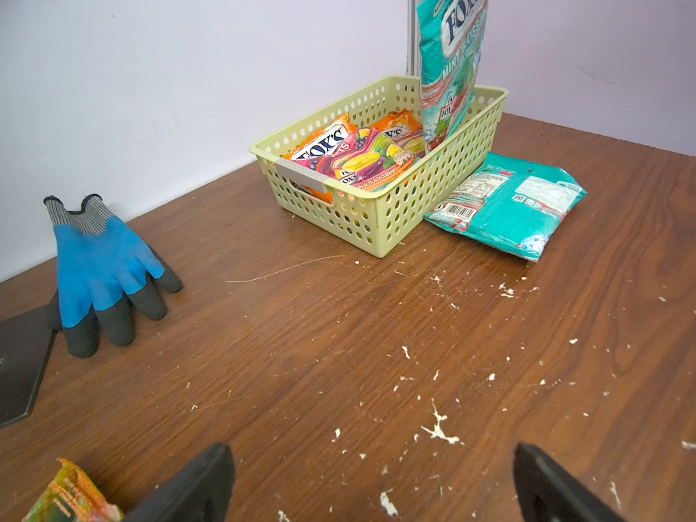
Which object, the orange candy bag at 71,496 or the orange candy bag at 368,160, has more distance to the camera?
The orange candy bag at 368,160
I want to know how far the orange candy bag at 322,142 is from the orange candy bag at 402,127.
Approximately 172 millimetres
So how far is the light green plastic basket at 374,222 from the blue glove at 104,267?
Approximately 310 millimetres
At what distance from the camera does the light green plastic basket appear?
Approximately 299 millimetres
